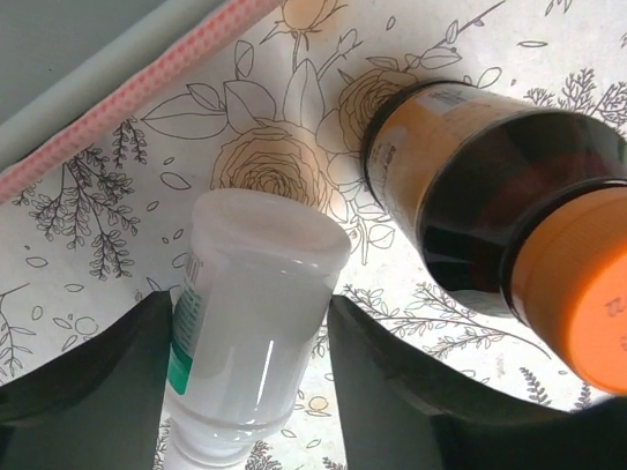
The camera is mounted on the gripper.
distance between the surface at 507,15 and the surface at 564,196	8.9cm
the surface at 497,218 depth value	9.0cm
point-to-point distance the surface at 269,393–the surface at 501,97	9.3cm
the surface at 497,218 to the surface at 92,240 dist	12.6cm
